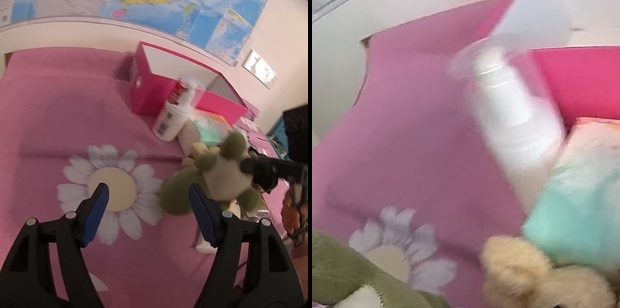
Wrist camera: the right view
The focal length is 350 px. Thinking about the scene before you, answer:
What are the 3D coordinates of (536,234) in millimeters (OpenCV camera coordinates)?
(34, 36, 158)

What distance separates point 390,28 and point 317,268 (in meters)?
0.564

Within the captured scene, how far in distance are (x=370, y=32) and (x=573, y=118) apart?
53.7 centimetres

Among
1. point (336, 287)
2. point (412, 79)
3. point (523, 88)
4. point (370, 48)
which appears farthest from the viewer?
point (370, 48)

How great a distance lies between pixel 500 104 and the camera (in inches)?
6.95

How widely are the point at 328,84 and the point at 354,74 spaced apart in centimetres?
18.2

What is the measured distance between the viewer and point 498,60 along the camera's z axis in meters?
0.169

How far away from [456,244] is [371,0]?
19.12 inches

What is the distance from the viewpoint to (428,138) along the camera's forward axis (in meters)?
0.355

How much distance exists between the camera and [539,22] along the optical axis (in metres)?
0.302

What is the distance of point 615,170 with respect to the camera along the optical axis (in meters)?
0.155

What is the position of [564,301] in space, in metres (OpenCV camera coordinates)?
(0.044, 0.058, 0.133)

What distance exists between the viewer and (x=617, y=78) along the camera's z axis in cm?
17.2

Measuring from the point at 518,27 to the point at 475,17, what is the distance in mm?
177

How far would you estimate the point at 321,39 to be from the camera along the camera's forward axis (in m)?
0.756

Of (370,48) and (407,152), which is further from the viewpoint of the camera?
(370,48)

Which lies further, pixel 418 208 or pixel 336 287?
pixel 418 208

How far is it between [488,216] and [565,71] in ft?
0.375

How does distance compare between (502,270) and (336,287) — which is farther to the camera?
(502,270)

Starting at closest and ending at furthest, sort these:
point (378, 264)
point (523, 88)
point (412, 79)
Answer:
1. point (523, 88)
2. point (378, 264)
3. point (412, 79)

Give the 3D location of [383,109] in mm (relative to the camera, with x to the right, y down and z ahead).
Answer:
(-109, -63, 465)

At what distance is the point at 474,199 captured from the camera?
10.34 inches

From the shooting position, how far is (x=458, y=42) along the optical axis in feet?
1.532
